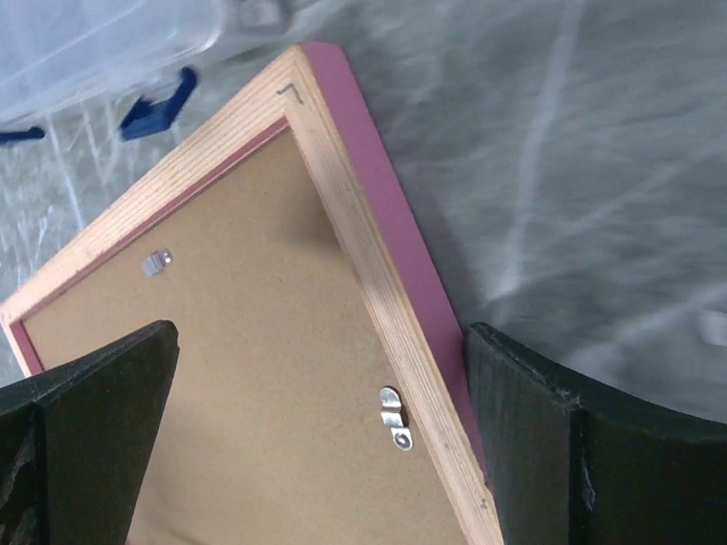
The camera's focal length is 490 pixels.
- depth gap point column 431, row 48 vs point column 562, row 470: 5.0 centimeters
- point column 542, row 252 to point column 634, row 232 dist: 2.2 centimeters
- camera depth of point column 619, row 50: 11.3 centimeters
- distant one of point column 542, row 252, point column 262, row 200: point column 262, row 200
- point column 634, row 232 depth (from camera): 12.2 centimeters
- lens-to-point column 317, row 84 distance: 13.7 centimeters
